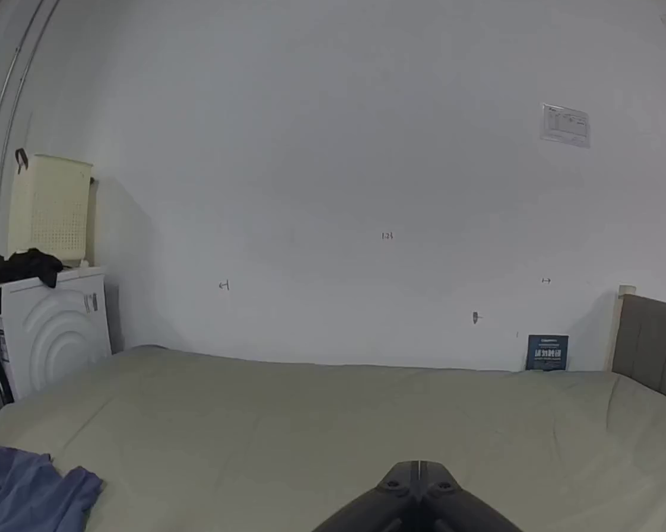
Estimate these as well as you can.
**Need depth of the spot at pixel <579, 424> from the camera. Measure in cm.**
Roughly 57.6 cm

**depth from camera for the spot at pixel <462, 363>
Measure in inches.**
Roughly 45.0 in

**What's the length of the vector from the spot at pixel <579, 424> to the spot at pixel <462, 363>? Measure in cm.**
Roughly 57.5 cm

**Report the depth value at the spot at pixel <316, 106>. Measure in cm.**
Roughly 123.7 cm

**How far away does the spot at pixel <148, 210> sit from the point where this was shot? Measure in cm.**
Roughly 140.5 cm

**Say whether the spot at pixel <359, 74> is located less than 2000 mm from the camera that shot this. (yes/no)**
Yes

